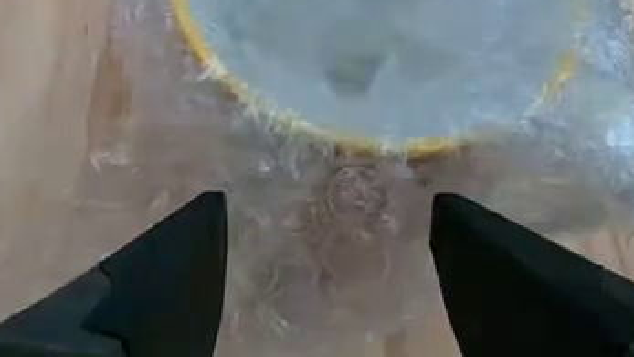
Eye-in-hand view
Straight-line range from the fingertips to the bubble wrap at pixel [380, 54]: 3.5 cm.
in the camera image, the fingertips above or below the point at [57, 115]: Below.
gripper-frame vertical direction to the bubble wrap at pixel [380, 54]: Up.
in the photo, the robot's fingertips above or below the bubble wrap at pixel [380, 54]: Below.
